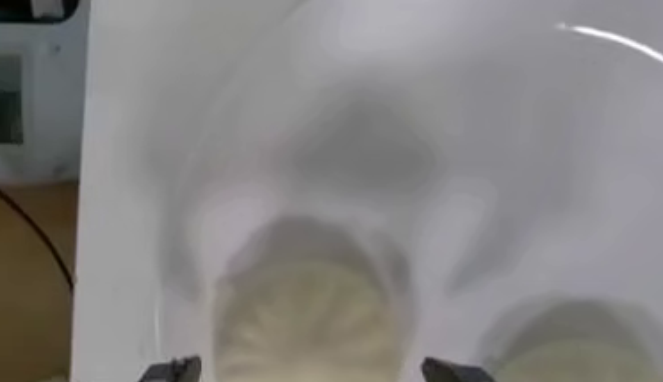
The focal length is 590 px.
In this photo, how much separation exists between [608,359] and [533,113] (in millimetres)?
108

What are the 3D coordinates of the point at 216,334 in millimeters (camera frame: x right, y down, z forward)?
(-51, 63, 252)

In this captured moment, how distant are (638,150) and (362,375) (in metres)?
0.157

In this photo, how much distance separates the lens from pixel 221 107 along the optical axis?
0.813ft

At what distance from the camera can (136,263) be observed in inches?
10.77

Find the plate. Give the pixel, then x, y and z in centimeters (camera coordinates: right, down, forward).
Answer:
[512, 115], at (7.9, -3.3, 26.7)

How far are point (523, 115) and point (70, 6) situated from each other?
28.31 inches

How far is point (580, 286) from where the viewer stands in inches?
10.45

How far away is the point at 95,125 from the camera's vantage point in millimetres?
278

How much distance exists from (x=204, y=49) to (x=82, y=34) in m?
0.601

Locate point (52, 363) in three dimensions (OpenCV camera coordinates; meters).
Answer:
(-0.520, 0.319, 1.025)

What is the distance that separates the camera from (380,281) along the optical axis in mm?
266

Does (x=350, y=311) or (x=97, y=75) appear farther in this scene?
(x=97, y=75)

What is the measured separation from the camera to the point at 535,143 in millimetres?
267

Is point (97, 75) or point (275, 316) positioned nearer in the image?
point (275, 316)

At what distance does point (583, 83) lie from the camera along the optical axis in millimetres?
265

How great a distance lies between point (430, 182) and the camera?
267 millimetres

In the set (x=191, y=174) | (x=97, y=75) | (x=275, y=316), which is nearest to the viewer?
(x=275, y=316)
